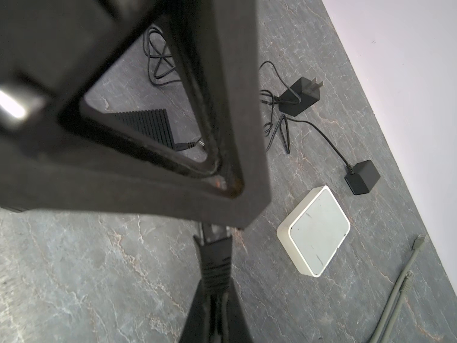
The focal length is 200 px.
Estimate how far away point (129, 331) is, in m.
0.183
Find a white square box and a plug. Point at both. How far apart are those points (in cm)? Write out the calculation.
White square box: pixel (312, 232), depth ≈ 26.4 cm
Plug: pixel (306, 87), depth ≈ 28.5 cm
Gap in the image plane ≈ 18.4 cm
Depth gap = 28.5 - 26.4 = 2.1 cm
Total distance = √(gap in the image plane² + depth gap²) = √(18.4² + 2.1²) = 18.5 cm
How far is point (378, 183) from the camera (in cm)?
38.4
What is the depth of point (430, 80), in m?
0.377
